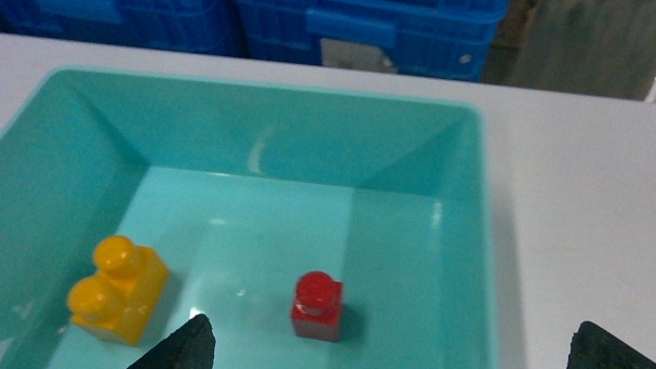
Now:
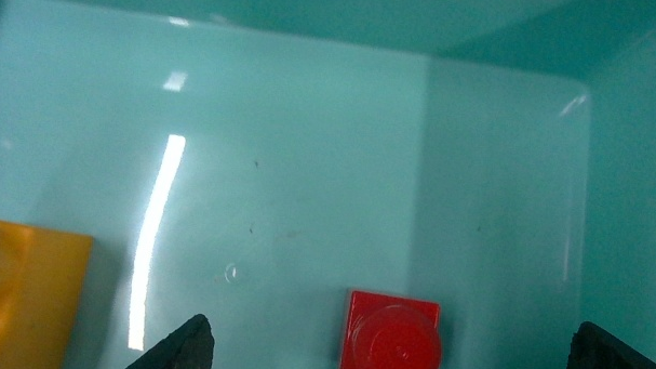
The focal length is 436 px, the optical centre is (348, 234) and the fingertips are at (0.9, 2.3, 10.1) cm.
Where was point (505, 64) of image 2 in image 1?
[391, 190]
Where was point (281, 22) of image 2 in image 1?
[280, 173]
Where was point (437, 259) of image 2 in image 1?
[355, 282]
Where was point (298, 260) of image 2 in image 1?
[278, 284]
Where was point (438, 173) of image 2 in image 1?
[356, 241]
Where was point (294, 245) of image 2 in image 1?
[276, 276]
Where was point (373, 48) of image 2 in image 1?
[325, 185]
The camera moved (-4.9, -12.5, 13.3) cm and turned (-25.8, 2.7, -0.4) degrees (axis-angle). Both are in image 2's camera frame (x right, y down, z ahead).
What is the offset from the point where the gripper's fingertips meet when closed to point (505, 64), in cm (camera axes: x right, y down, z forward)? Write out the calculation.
Same point in image 1: (391, 190)
Lens distortion: small
Without the rotation = (391, 190) rotated by (25.8, -2.7, 0.4) degrees = (377, -33)
Shift in x = 377 - 505 = -128 px
Pixels from centre = 377 - 348 = 29 px
Depth = (focal length · move right - pixels from centre · move ahead) / shift = (436 · (-4.9) - 29 · 13.3) / (-128) = (-2136.4 - 385.7) / (-128) = -2522.1 / (-128) = 19.7 cm
Right of the camera = (x - centre x) · depth / focal length = (505 - 348) · 19.7 / 436 = 7.1 cm
Down from the camera = (y - centre y) · depth / focal length = (64 - 234) · 19.7 / 436 = -7.7 cm
From the fingertips = (right, down, depth) - fingertips = (7.1, -7.7, 19.7) - (0.9, 2.3, 10.1) = (6.2, -10.0, 9.6) cm
Is that point where the fingertips would close? no
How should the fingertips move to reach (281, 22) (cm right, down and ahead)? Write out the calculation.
Same point in image 1: (280, 173)
Lens distortion: small
Without the rotation = (280, 173) rotated by (25.8, -2.7, 0.4) degrees = (244, -60)
Shift in y = -60 - 22 = -82 px
Pixels from centre = -60 - 234 = -294 px
Depth = (focal length · move down - pixels from centre · move ahead) / shift = (436 · (-12.5) - (-294) · 13.3) / (-82) = (-5450 - (-3910.2)) / (-82) = -1539.8 / (-82) = 18.8 cm
Right of the camera ≈ -2.9 cm
Down from the camera ≈ -9.3 cm
From the fingertips = (right, down, depth) - fingertips = (-2.9, -9.3, 18.8) - (0.9, 2.3, 10.1) = (-3.8, -11.6, 8.7) cm
Is that point where the fingertips would close? no
